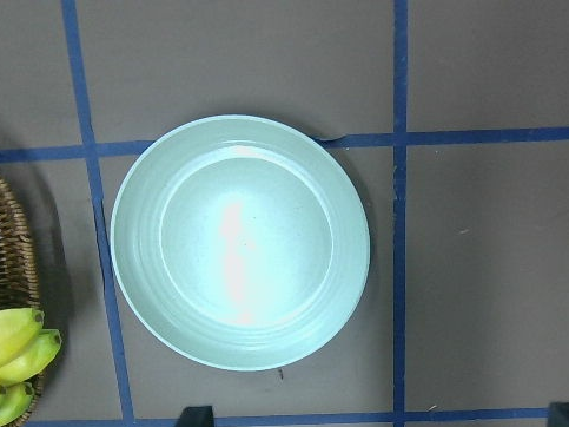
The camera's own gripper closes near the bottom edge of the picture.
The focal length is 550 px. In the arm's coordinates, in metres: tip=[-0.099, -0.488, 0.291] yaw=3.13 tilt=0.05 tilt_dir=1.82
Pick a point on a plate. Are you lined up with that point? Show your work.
Plate: at (240, 238)
Where the gripper would land: (358, 242)
Error right in the picture: about -0.093 m
Error up in the picture: about 0.003 m
Picture right, in the arm's axes = (cos(yaw), sin(yaw)) = (cos(3.13), sin(3.13)) = (-1.000, 0.012)
Picture up, in the arm's axes = (-sin(yaw), cos(yaw)) = (-0.012, -1.000)
Move = error right * picture right + error up * picture up = -0.093 * (-1.000, 0.012) + 0.003 * (-0.012, -1.000) = (0.093, -0.004) m
Target = tip + move = (-0.099, -0.488) + (0.093, -0.004) = (-0.006, -0.492) m
Length of the move = sqrt(0.093^2 + (-0.004)^2) = 0.093 m
Lined up (within 0.02 m)? 0.093 >= 0.02, so no
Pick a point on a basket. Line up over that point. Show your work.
Basket: at (5, 280)
Where the gripper would land: (358, 242)
Error right in the picture: about -0.282 m
Error up in the picture: about -0.025 m
Picture right, in the arm's axes = (cos(yaw), sin(yaw)) = (cos(3.13), sin(3.13)) = (-1.000, 0.012)
Picture up, in the arm's axes = (-sin(yaw), cos(yaw)) = (-0.012, -1.000)
Move = error right * picture right + error up * picture up = -0.282 * (-1.000, 0.012) + (-0.025) * (-0.012, -1.000) = (0.282, 0.022) m
Target = tip + move = (-0.099, -0.488) + (0.282, 0.022) = (0.183, -0.466) m
Length of the move = sqrt(0.282^2 + 0.022^2) = 0.283 m
Lined up before the move (within 0.02 m)? 0.283 >= 0.02, so no
